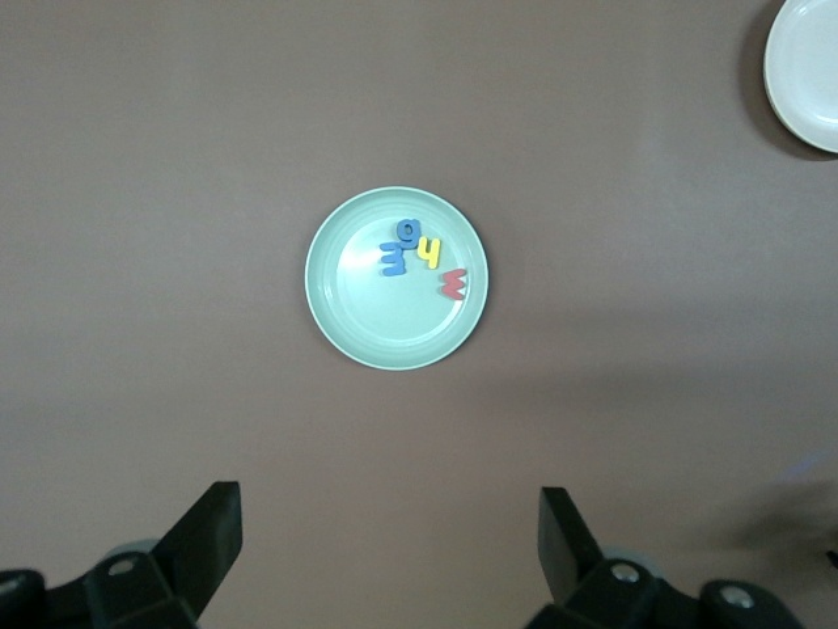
Query: Work out how far the gripper fingertips are from the pale mint-green round plate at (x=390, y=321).
Result: 418 mm
